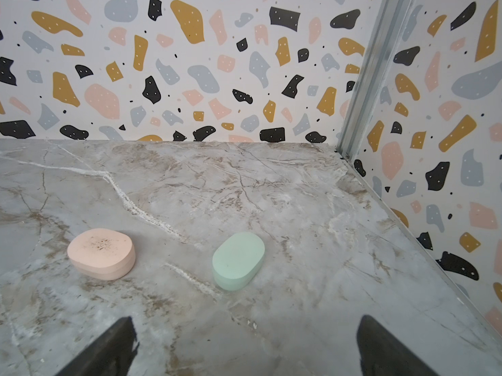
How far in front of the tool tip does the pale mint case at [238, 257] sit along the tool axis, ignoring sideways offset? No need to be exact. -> 109 mm
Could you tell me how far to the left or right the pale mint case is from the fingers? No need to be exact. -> left by 6 mm
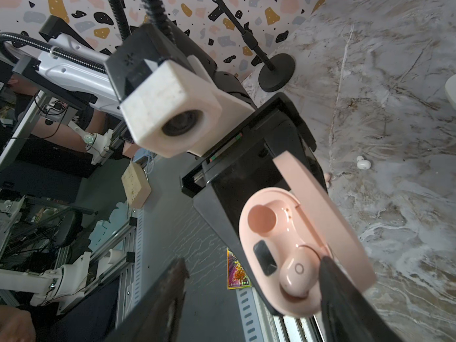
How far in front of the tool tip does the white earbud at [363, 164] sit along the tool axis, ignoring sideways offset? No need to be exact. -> 261 mm
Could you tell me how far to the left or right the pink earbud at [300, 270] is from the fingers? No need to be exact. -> right by 23 mm
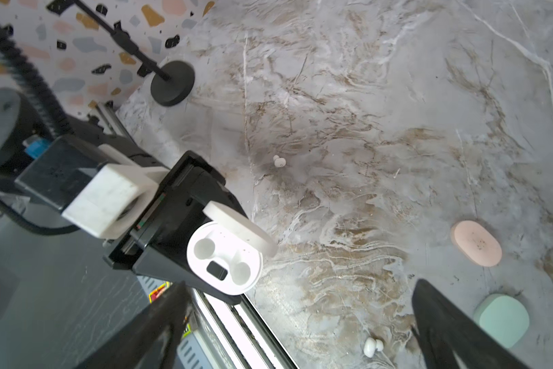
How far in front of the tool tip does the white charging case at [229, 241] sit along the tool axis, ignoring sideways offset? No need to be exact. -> 73 mm
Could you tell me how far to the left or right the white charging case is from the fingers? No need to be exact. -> left by 54 mm
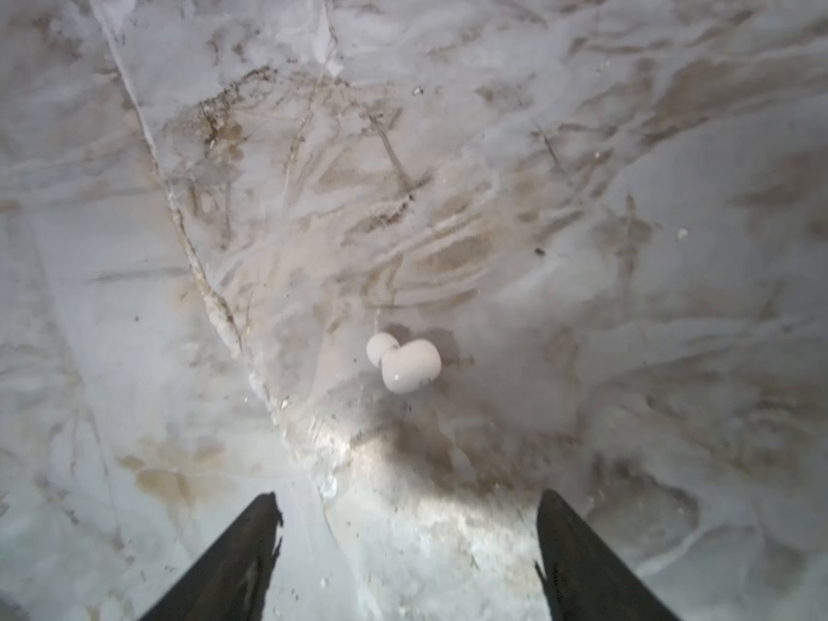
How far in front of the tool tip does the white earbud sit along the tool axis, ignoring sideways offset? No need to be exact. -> 38 mm
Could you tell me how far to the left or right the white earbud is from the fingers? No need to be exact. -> right by 2 mm
